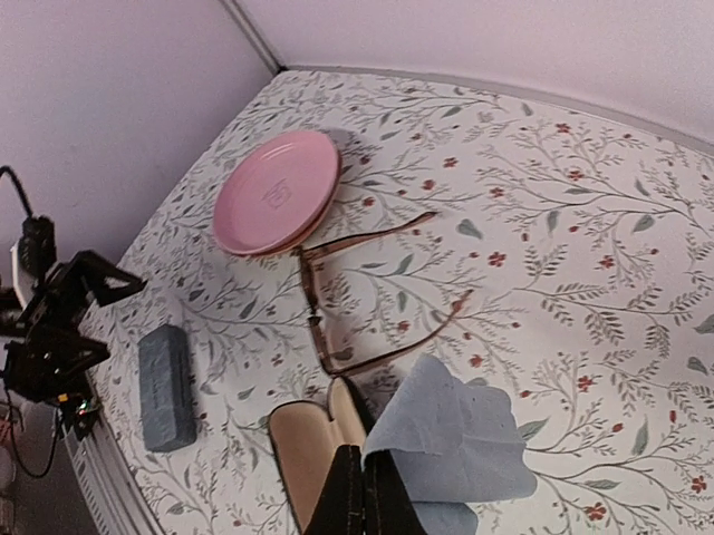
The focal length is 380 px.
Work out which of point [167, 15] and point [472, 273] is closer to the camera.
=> Point [472, 273].
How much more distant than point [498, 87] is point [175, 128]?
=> 24.7 centimeters.
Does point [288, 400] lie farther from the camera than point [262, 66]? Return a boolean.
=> False
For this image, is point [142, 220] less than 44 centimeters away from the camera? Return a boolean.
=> False
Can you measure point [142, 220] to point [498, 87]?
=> 72.7 centimeters.
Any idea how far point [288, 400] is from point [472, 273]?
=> 22.1 centimeters.
